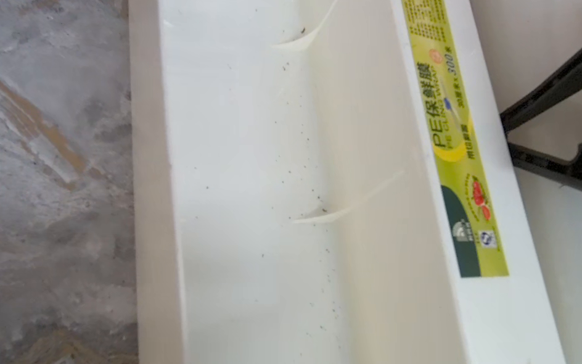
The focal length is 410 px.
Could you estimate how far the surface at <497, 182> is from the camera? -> 18.4 centimeters.
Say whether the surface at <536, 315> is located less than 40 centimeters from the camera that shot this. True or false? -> True.
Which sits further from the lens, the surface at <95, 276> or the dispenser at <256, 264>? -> The dispenser at <256, 264>.
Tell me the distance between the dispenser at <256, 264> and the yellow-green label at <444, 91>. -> 10.9 centimeters.
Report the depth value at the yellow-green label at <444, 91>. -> 18.8 centimeters.
